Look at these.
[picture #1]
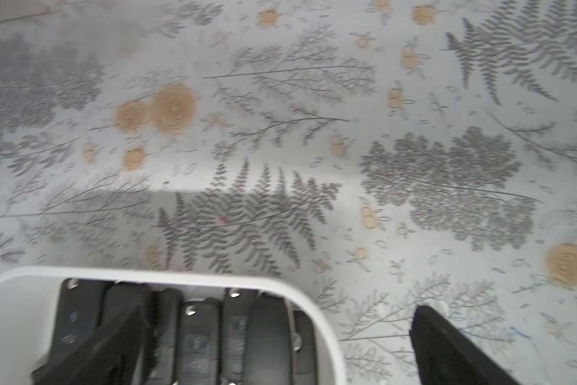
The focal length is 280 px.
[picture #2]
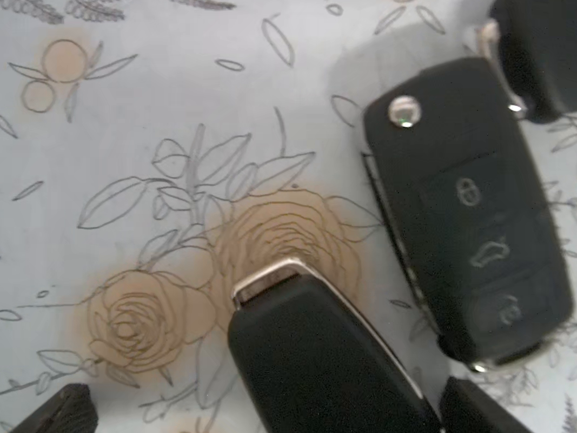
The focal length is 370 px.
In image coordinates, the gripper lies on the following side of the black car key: left.
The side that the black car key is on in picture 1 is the left.
